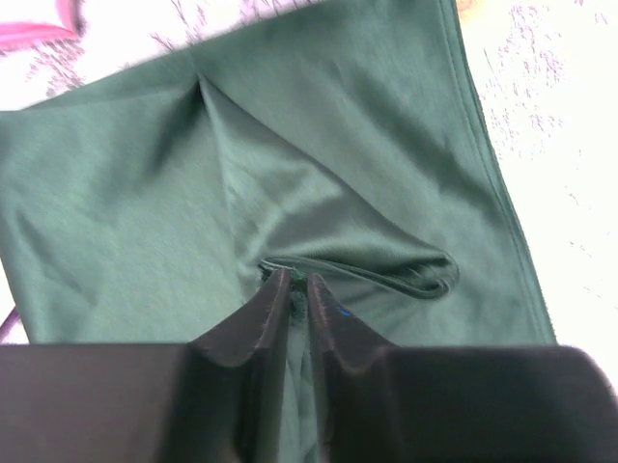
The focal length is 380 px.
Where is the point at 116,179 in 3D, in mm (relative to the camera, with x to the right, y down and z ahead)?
(-92, -27, 186)

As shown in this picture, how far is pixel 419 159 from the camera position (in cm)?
18.9

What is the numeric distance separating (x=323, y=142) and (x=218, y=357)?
0.139m

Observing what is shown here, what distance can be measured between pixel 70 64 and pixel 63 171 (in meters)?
0.051

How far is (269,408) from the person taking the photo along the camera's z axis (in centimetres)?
8.5

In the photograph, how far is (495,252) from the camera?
195 millimetres

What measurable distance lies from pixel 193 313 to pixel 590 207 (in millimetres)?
215

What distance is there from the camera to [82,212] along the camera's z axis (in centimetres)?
18.7

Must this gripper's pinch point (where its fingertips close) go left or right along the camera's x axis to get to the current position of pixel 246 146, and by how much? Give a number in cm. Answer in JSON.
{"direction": "left", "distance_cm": 2.4}

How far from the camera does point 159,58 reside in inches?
7.15

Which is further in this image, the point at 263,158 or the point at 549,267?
the point at 549,267

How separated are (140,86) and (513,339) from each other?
0.755 ft

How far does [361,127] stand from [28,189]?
167mm

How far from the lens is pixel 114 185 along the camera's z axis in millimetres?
187

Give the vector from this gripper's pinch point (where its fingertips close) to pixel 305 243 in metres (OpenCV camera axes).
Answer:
(0.003, -0.014, 0.027)

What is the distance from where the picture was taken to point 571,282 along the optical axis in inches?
7.91

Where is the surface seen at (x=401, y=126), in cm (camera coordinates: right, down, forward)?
(4.9, -5.4, 18.7)

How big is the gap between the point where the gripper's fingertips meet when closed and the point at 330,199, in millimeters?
50

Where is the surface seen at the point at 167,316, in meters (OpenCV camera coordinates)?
(-0.069, 0.042, 0.194)

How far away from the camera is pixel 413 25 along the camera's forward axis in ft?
0.595

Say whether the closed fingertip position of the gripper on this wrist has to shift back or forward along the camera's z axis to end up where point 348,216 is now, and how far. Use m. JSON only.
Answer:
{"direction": "forward", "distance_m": 0.031}

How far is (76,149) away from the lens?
18.4 cm

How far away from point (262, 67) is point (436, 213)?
113mm
